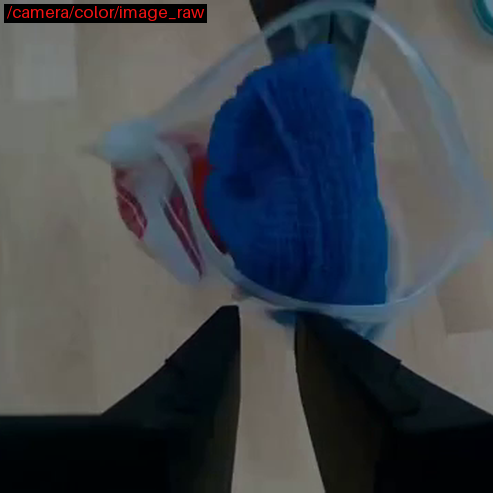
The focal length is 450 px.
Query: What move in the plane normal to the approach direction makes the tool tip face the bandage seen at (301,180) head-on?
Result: right by 0.7 centimeters and up by 3.5 centimeters
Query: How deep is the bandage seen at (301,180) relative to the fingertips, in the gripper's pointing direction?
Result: 0.5 centimeters
